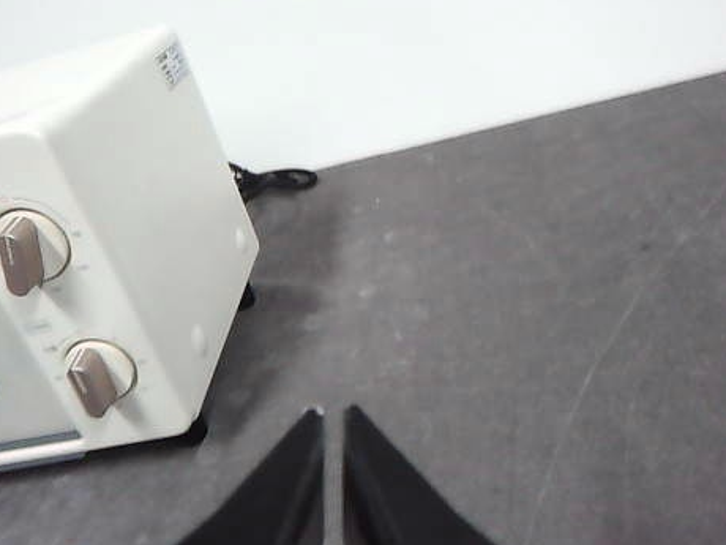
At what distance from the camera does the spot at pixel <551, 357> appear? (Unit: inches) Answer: 15.7 in
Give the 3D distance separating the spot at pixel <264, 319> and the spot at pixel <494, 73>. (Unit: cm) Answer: 35.7 cm
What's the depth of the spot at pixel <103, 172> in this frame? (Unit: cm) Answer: 33.5 cm
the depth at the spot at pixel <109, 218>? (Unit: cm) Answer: 33.2 cm
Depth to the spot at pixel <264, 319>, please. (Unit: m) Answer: 0.513 m
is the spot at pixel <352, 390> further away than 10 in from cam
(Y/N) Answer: Y
